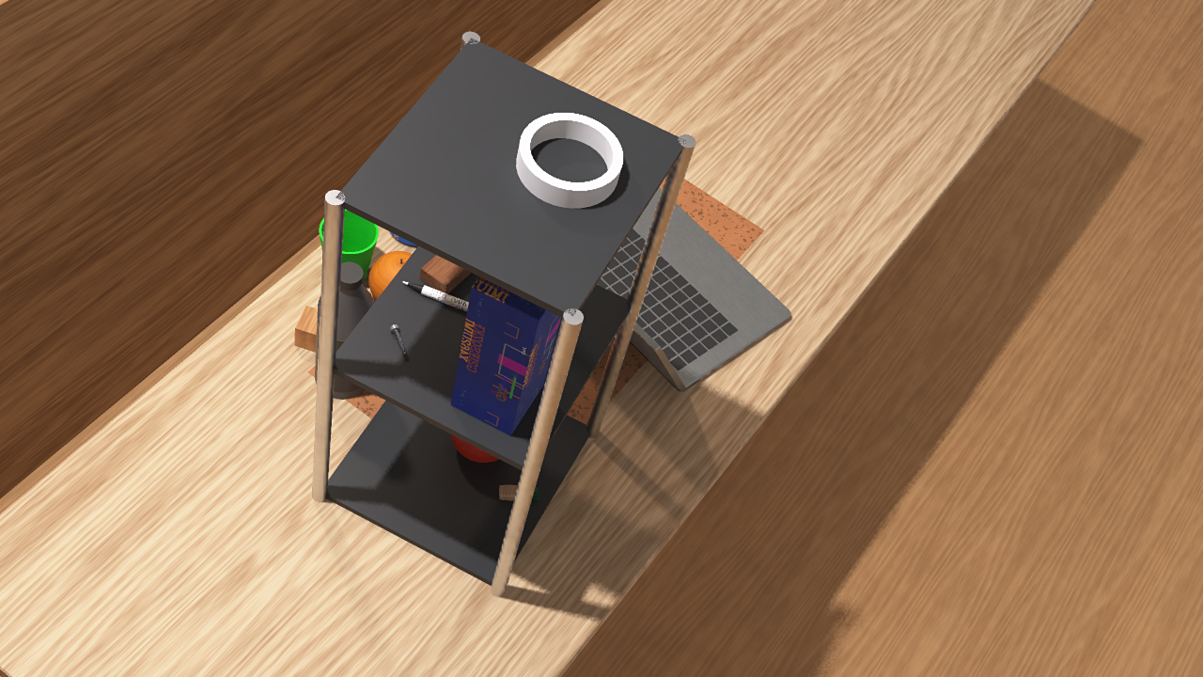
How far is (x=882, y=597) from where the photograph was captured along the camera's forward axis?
2445mm

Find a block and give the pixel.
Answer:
[443, 275]

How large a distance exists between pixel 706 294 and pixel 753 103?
39.4cm

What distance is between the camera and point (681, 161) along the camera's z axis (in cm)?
139.6

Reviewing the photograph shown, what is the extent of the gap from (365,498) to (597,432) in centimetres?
29.4

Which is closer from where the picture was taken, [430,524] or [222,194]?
[430,524]

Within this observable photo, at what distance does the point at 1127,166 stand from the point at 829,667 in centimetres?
145.0

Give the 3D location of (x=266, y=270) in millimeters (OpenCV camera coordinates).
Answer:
(-590, -120, 2583)

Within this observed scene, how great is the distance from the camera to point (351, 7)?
7.566 ft

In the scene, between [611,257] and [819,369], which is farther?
[819,369]

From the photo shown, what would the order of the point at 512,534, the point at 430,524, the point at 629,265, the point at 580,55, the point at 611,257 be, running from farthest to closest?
the point at 580,55 → the point at 629,265 → the point at 430,524 → the point at 512,534 → the point at 611,257

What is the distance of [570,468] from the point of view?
176.1 cm

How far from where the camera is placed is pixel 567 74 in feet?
7.077

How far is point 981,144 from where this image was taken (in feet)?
7.341

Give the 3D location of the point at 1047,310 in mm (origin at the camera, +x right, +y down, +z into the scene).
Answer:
(880, -55, 2894)

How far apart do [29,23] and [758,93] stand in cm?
103.3

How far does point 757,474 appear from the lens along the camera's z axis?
2544mm

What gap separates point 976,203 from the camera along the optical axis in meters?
3.035
